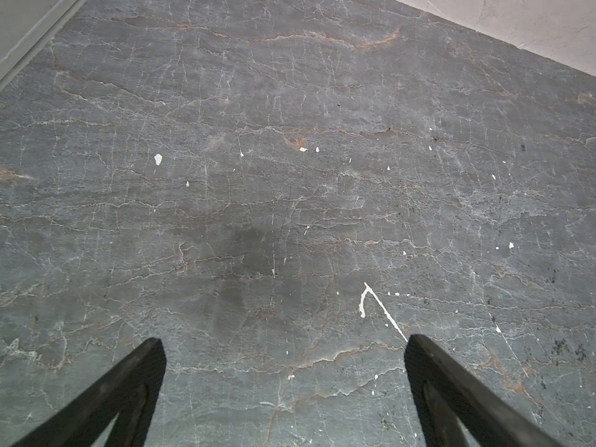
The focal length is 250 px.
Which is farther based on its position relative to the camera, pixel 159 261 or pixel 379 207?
pixel 379 207

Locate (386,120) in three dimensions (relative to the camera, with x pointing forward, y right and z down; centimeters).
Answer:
(26.8, 9.4, -10.4)

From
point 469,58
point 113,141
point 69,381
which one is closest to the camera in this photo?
point 69,381

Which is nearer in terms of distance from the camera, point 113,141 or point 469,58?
point 113,141

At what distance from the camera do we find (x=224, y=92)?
0.242 meters

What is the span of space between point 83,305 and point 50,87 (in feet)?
0.617

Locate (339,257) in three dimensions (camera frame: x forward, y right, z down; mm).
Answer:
(212, 34, 26)

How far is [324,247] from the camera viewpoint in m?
0.212

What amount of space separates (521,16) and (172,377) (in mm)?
564

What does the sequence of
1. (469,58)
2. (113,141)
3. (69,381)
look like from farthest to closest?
(469,58) > (113,141) > (69,381)

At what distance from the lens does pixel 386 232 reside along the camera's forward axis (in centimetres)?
22.8

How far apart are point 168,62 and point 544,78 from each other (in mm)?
471

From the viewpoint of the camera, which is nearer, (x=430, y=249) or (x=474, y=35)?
(x=430, y=249)

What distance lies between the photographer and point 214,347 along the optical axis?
0.175 m

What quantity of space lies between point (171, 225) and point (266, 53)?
20.1cm

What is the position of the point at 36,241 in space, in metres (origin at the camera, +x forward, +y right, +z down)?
(0.172, -0.189, 0.012)

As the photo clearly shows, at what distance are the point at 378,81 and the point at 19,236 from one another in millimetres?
352

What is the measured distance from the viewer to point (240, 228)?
0.667 ft

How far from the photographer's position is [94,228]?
0.598 ft

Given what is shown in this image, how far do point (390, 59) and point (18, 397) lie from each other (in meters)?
0.426

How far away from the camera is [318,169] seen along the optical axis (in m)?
0.234

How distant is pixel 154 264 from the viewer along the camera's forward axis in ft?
0.601

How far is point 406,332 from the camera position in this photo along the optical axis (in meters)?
0.204
